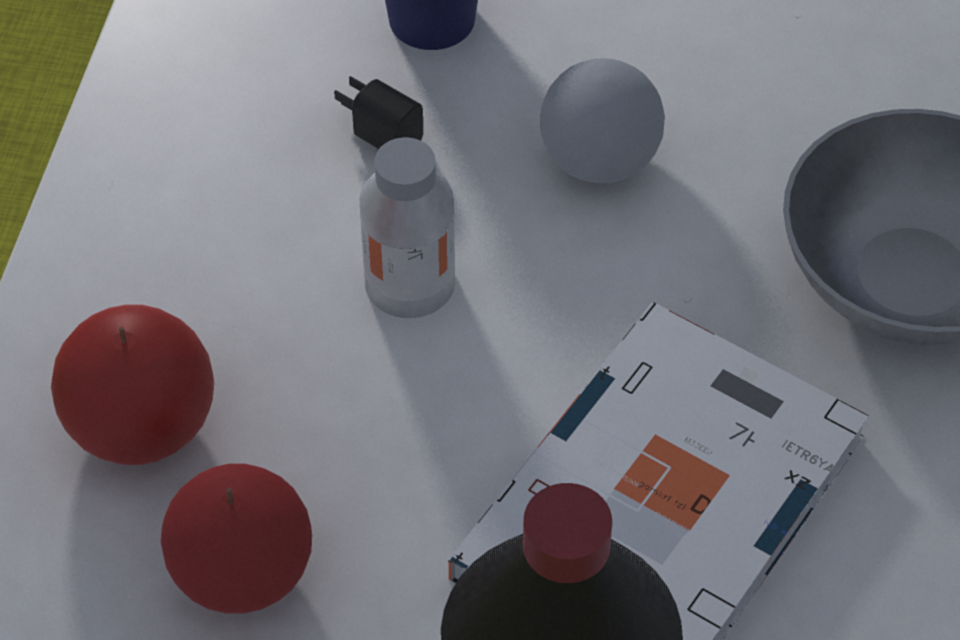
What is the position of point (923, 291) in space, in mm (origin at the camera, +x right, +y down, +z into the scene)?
(231, -15, 1242)

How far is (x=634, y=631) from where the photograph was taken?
2.732 feet

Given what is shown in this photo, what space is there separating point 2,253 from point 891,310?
1387 millimetres

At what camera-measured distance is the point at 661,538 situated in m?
1.14

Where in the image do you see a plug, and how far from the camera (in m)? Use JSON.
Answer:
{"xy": [382, 113], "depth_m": 1.277}

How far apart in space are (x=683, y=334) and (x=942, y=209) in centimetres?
17.0

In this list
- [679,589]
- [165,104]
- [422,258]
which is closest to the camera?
[679,589]

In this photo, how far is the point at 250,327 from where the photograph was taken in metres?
1.23

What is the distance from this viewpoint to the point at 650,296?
1246mm

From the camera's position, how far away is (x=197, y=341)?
1162mm

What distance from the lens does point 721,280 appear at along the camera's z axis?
1252 mm

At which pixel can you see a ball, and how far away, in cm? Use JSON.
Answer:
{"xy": [602, 120], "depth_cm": 124.0}

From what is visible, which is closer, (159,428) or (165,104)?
(159,428)

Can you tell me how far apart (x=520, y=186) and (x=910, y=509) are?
0.914 ft

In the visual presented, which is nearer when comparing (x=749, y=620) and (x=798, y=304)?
(x=749, y=620)

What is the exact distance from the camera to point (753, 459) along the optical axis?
116.3cm

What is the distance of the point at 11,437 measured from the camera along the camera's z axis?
3.916 feet

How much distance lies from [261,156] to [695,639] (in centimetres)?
37.9

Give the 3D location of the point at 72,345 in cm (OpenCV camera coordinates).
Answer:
(-19.6, 1.2, 114.7)
